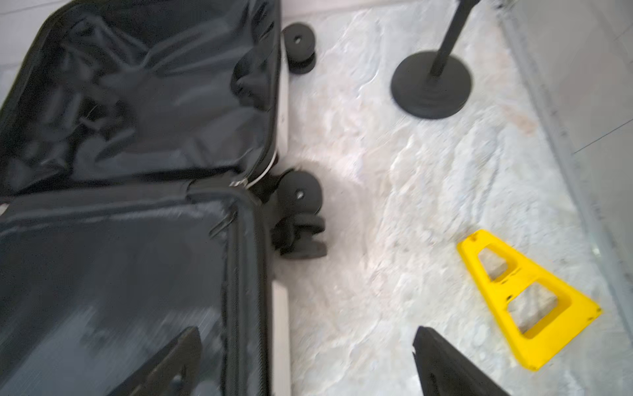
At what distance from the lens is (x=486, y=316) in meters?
0.24

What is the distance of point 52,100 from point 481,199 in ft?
1.97

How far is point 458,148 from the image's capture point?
0.31 meters

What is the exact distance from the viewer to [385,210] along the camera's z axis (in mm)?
297

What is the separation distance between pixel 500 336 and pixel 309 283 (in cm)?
21.4

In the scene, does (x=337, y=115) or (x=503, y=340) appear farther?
(x=337, y=115)

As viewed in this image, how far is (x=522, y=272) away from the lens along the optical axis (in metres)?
0.25

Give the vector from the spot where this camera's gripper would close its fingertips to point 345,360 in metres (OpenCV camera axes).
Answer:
(0.041, 0.110, 0.156)

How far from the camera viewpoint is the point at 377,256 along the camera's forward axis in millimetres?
281

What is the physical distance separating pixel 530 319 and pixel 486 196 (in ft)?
0.45

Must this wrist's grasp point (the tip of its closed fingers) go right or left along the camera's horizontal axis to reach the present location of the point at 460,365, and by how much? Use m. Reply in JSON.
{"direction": "right", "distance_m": 0.048}

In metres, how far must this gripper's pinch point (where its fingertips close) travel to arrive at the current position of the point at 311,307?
0.19

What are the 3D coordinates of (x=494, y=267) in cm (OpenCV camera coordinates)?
(21.8, 6.5, 25.9)

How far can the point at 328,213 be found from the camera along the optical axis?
1.003ft

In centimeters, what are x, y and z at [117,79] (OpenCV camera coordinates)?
(-32.4, -20.5, 37.7)

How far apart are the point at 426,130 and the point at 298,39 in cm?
25.8

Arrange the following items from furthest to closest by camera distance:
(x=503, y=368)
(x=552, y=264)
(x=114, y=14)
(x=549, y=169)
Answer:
(x=114, y=14) > (x=549, y=169) > (x=552, y=264) > (x=503, y=368)

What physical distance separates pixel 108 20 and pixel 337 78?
1.231ft

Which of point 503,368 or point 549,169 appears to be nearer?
point 503,368

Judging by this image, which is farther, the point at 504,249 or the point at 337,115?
the point at 337,115

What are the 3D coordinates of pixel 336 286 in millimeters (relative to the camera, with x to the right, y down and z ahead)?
(35, 91, 276)

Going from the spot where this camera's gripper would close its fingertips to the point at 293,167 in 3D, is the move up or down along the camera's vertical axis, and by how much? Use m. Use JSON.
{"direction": "up", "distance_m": 0.107}

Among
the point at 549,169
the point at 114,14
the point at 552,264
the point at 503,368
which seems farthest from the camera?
the point at 114,14

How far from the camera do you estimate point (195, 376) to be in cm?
8.6

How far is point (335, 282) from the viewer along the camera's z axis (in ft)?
0.91

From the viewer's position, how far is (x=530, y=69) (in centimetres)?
33.7

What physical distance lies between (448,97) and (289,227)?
290mm
